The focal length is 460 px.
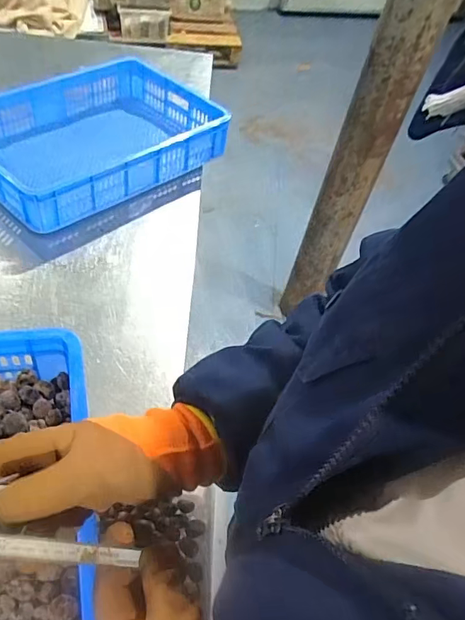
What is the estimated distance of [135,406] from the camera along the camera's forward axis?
742mm

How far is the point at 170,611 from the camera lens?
0.28 metres

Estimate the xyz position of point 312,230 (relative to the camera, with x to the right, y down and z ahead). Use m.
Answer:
(0.267, -0.255, 1.808)

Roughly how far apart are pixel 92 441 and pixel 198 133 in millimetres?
1019

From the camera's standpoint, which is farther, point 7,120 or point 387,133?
point 387,133

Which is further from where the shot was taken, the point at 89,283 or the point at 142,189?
the point at 142,189

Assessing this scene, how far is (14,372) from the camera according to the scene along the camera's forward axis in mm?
589

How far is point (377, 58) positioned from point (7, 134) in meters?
0.98

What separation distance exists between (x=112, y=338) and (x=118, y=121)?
0.77 meters

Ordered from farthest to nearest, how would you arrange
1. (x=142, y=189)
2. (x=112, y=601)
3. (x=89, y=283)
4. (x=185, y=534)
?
(x=142, y=189) > (x=89, y=283) > (x=185, y=534) > (x=112, y=601)

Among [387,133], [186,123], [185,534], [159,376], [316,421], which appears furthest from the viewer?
[387,133]

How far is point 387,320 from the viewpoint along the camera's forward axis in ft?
0.76

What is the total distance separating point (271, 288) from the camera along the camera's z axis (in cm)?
214.3

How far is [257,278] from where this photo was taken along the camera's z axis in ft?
6.98

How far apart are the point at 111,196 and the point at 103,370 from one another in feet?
1.58

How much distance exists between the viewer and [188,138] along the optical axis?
1186 millimetres

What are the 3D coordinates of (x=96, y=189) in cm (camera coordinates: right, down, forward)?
(-31.5, -25.7, 109.1)

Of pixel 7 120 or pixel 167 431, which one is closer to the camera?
pixel 167 431

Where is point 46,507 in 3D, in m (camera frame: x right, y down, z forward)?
(-0.123, 0.129, 0.269)

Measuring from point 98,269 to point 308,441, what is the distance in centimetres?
81.0

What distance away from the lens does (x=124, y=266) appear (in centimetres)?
95.8

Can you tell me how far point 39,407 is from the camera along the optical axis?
1.753 ft

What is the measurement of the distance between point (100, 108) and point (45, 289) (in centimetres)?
67.7
